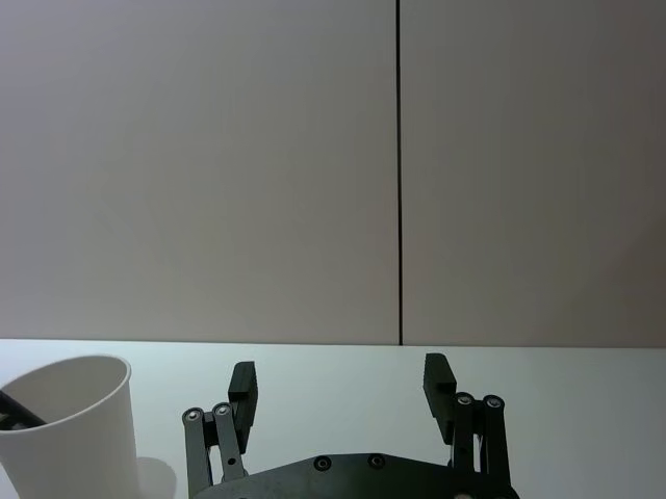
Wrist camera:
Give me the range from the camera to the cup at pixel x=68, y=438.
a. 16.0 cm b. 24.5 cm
b
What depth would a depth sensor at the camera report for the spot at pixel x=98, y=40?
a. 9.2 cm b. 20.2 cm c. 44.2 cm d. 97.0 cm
c
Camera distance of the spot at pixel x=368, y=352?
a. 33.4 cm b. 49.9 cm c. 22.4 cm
b
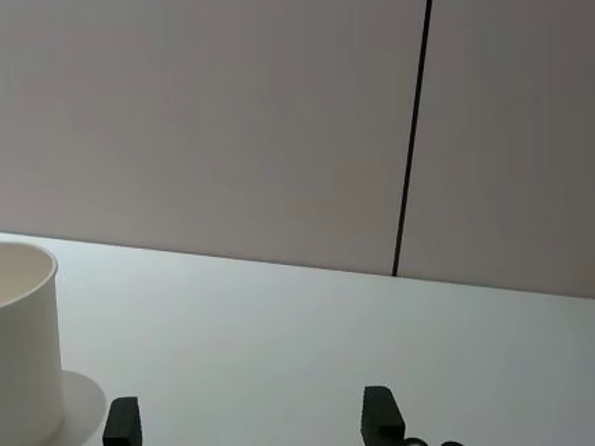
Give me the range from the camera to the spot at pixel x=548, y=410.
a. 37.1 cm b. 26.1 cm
a
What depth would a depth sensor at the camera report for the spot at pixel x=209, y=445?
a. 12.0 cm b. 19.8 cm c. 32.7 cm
c
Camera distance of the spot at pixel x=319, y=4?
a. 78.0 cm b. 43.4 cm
b
